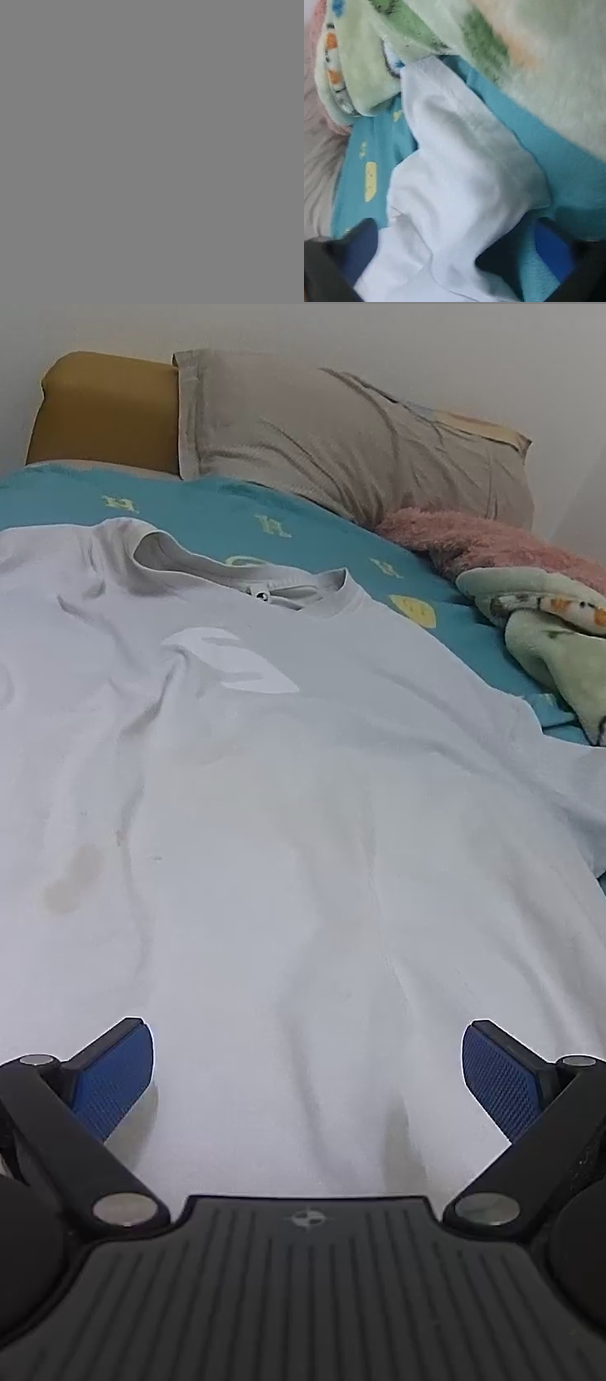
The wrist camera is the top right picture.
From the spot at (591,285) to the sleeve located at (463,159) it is 106 mm.
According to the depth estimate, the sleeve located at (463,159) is 166 mm from the camera.
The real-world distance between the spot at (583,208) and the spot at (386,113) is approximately 394 mm.
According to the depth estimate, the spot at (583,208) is 133 mm from the camera.
